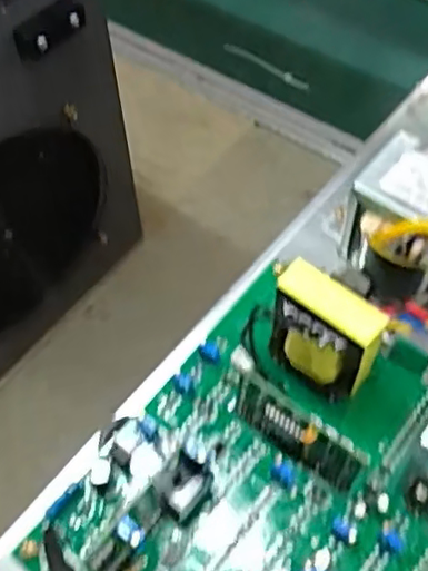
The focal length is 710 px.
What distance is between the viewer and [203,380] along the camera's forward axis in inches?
13.05

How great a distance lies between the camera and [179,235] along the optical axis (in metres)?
0.746

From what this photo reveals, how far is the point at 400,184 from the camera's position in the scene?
342 millimetres

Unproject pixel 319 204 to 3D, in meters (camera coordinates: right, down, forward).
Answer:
(0.061, -0.047, 0.404)

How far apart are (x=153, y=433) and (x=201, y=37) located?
74.9 centimetres

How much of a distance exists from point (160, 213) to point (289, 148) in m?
0.183

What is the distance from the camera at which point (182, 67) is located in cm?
91.4

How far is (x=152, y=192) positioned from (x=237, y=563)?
0.561 m

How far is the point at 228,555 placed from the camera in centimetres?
29.2

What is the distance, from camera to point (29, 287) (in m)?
0.632

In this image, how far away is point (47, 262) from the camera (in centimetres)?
62.8

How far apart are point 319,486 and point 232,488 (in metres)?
0.036

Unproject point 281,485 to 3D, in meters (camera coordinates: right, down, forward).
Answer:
(0.028, 0.082, 0.304)

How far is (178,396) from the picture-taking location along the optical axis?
1.066 feet

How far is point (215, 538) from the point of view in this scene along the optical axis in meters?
0.295

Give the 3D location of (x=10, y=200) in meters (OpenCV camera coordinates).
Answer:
(-0.159, -0.067, 0.554)

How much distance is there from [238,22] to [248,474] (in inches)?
29.93

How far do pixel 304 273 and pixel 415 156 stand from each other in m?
0.105
